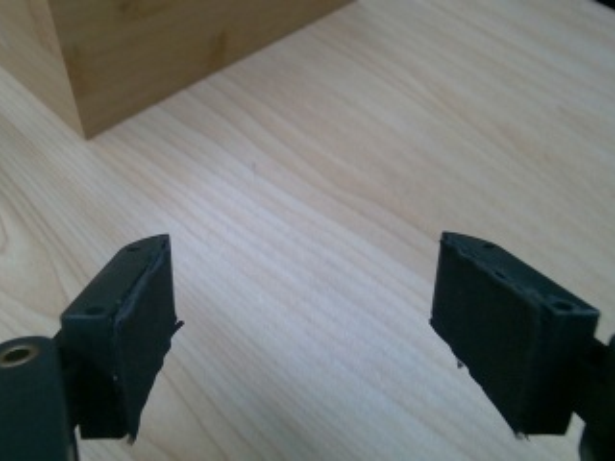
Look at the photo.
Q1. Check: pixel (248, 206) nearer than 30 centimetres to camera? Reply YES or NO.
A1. YES.

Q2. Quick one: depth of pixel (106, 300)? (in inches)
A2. About 2.6 inches.

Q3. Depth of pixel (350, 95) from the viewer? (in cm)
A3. About 24.3 centimetres.

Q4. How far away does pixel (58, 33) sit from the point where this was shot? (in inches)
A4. About 5.5 inches.

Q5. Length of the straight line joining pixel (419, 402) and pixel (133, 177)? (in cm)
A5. About 14.6 centimetres.

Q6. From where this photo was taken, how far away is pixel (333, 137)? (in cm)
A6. About 22.0 centimetres.

